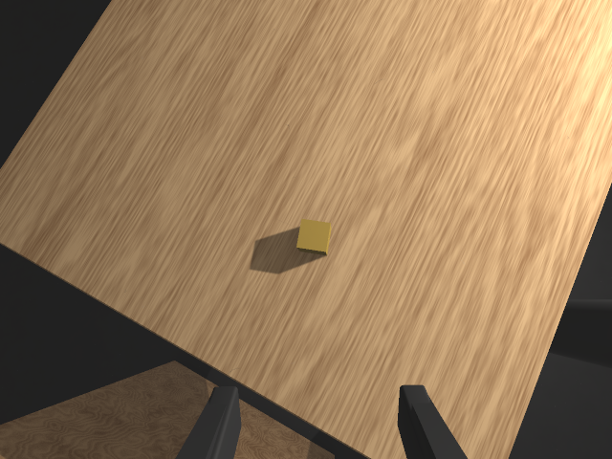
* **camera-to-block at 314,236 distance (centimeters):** 33.1
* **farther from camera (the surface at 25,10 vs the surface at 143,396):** surface at 25,10
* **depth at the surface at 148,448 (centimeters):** 73.8
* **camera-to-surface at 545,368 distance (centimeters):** 113.0
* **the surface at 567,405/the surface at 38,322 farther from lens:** surface at 38,322
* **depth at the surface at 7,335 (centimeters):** 133.4
